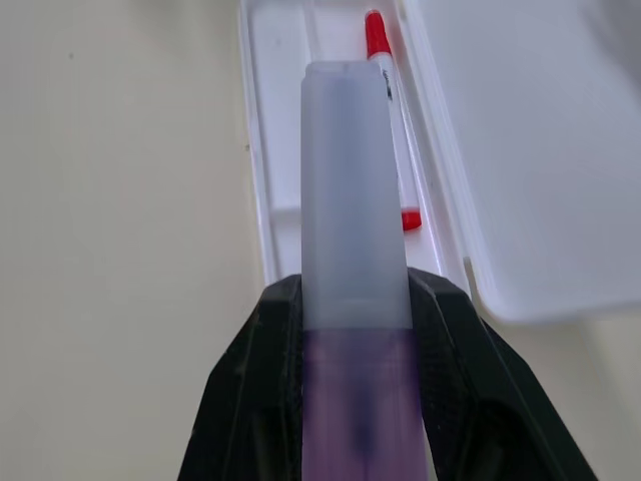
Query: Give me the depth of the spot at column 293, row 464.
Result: roughly 6.4 cm
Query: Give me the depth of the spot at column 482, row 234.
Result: roughly 17.7 cm
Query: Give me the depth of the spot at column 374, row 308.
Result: roughly 8.5 cm
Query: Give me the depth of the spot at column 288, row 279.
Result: roughly 9.4 cm
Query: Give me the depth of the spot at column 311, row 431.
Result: roughly 8.0 cm
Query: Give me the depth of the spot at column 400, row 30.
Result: roughly 21.7 cm
